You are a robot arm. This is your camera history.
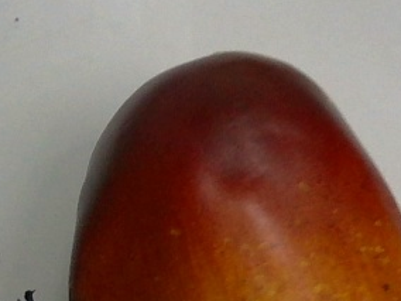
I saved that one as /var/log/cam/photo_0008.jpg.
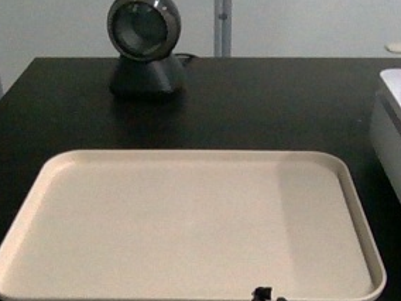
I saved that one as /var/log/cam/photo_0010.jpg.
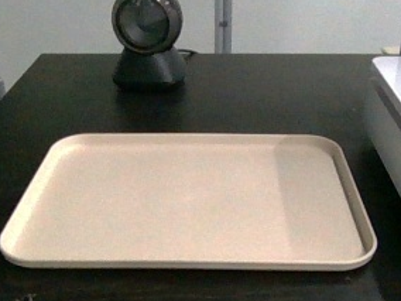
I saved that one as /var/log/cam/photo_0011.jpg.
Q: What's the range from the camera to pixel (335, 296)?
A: Around 0.405 m
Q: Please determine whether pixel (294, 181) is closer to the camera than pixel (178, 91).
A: Yes
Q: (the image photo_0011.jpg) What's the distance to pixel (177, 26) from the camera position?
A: Around 0.750 m
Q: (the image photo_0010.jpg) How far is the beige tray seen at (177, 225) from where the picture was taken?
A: Around 0.499 m
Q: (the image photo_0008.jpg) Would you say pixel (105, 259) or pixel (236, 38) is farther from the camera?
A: Pixel (236, 38)
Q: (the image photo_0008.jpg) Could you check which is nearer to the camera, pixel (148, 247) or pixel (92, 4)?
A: Pixel (148, 247)
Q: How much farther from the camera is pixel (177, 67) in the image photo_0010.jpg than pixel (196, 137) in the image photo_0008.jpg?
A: 0.672 m
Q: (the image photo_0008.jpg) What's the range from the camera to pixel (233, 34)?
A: Around 0.187 m
